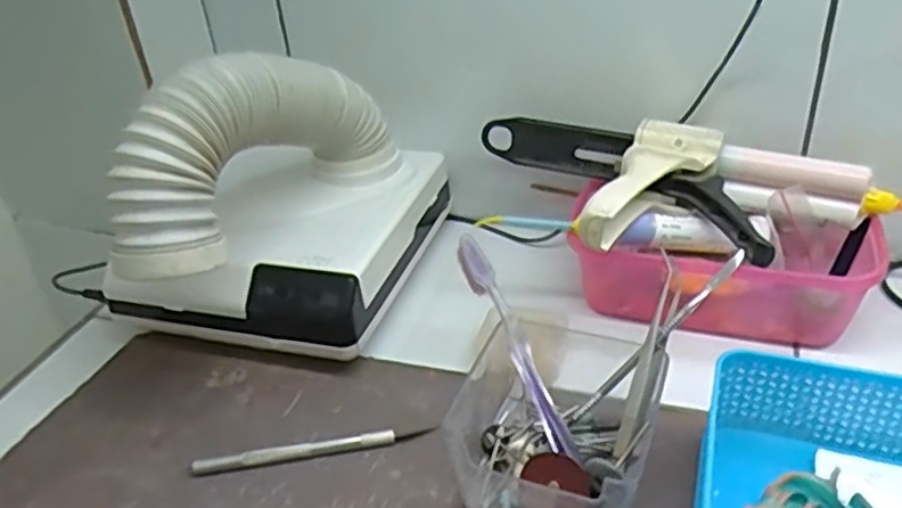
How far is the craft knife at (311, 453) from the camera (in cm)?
42.4
